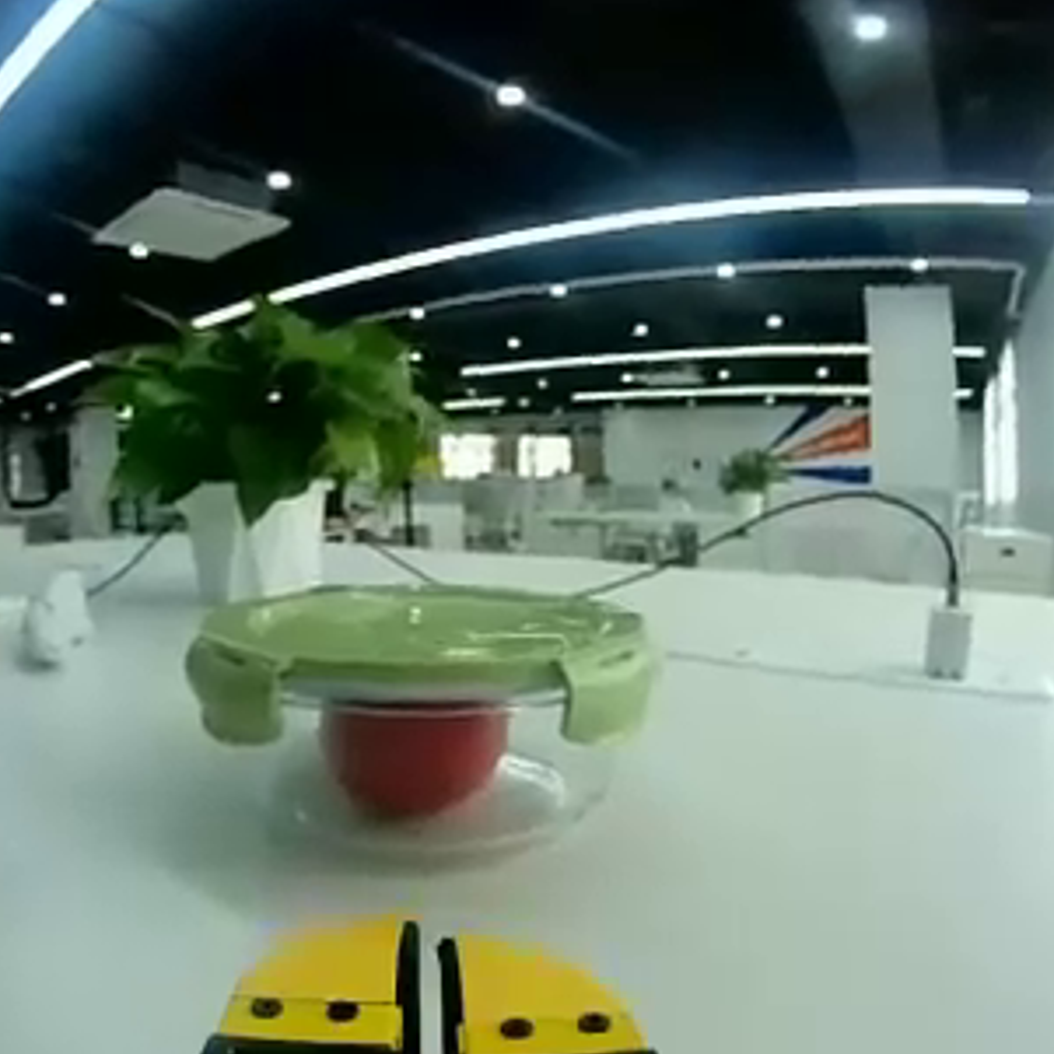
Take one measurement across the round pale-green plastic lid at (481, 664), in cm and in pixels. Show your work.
Physical size ≈ 15.5 cm
Edges: (187, 662), (656, 666)
Size in pixels = sqrt((656 - 187)^2 + (666 - 662)^2) = 469 px
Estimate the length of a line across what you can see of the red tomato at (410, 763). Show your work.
Physical size ≈ 6.1 cm
Edges: (330, 763), (498, 763)
Size in pixels = 498 - 330 = 168 px
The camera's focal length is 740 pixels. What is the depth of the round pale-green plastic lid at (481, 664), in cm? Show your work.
Depth = focal length * physical size / size in pixels = 740 * 15.5 / 469 = 24.5 cm
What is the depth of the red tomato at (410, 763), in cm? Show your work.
Depth = focal length * physical size / size in pixels = 740 * 6.1 / 168 = 26.9 cm
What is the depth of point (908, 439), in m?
4.653
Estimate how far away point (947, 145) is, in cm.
295.5
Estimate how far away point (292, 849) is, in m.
0.241
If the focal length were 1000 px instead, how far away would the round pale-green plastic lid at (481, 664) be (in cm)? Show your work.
Depth = focal length * physical size / size in pixels = 1000 * 15.5 / 469 = 33.0 cm
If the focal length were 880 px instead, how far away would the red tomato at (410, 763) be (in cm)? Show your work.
Depth = focal length * physical size / size in pixels = 880 * 6.1 / 168 = 32.0 cm
